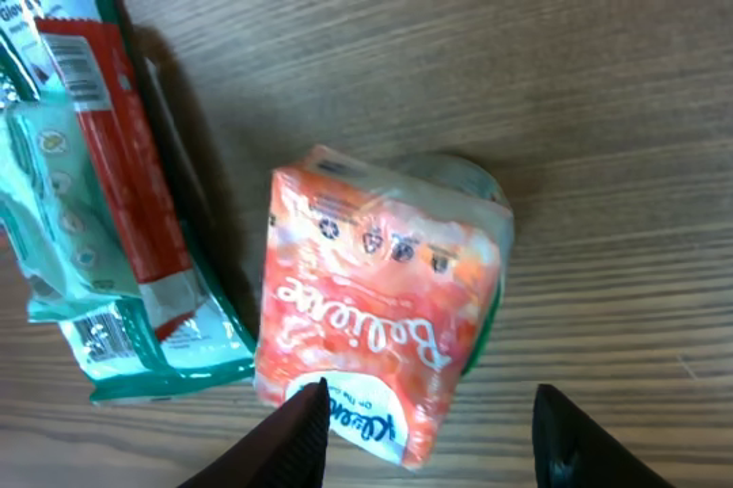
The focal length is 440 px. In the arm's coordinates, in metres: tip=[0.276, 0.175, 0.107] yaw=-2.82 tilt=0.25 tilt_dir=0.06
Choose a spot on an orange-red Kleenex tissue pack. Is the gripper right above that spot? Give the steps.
Orange-red Kleenex tissue pack: pixel (373, 298)
Spot straight below the gripper: (439, 375)
Error right in the image ~ -0.016 m
Error up in the image ~ 0.019 m
Image right, in the arm's axes = (cos(yaw), sin(yaw)) = (cos(-2.82), sin(-2.82)) = (-0.949, -0.316)
Image up, in the arm's axes = (-sin(yaw), cos(yaw)) = (0.316, -0.949)
Move = error right * image right + error up * image up = -0.016 * (-0.949, -0.316) + 0.019 * (0.316, -0.949) = (0.021, -0.013) m
New position = tip + move = (0.276, 0.175) + (0.021, -0.013) = (0.297, 0.162) m
Length of the move = sqrt(0.021**2 + (-0.013)**2) = 0.025 m
Lined up (within 0.02 m)? 0.025 >= 0.02, so no
